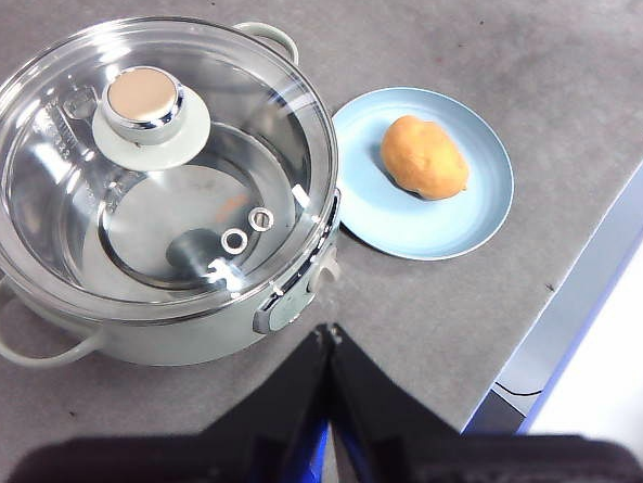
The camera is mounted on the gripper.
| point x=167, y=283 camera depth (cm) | 38 |
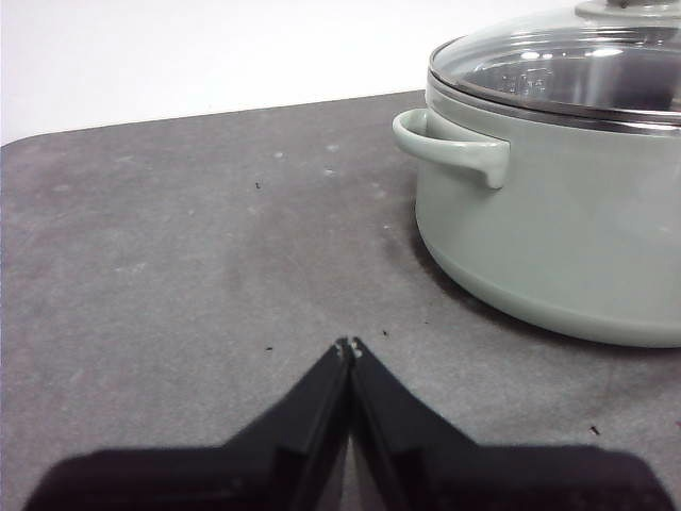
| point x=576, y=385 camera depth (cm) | 26 |
